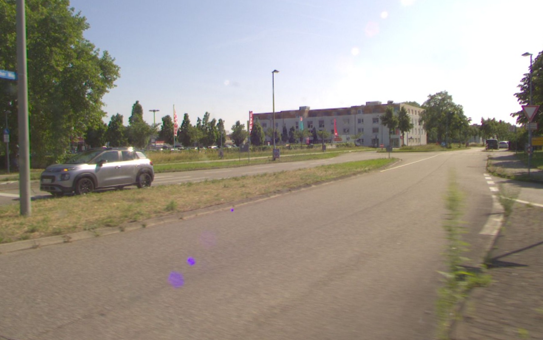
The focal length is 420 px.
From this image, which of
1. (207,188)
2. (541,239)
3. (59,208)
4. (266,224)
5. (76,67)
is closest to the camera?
(541,239)

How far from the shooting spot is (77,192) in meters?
13.9

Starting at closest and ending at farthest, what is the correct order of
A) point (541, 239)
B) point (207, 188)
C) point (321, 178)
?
point (541, 239), point (207, 188), point (321, 178)

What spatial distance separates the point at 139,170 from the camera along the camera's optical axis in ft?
52.7

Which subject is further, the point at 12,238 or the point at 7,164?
the point at 7,164

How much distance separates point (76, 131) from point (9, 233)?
117ft

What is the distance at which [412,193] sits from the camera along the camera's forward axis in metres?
14.0

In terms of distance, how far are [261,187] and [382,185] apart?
5.09 m

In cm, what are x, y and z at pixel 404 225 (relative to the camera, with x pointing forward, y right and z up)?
(828, 262, -105)

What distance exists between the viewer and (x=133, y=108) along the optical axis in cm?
7483

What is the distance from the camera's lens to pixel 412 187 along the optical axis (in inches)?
630

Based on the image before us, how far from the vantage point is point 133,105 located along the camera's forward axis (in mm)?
75335

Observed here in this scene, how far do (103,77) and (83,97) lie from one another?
3.33 m

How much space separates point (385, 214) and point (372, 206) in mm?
1259

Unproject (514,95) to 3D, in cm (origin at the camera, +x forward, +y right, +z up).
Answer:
(4436, 2602, 768)

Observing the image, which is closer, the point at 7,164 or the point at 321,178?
the point at 321,178

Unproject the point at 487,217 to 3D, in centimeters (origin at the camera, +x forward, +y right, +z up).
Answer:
(927, 476, -100)

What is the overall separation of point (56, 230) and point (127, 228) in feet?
4.08

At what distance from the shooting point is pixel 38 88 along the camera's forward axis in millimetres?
32447

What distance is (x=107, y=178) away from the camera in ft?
48.5

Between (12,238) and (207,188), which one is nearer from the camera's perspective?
(12,238)

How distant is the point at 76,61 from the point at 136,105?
42385 millimetres

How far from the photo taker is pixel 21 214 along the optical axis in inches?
350
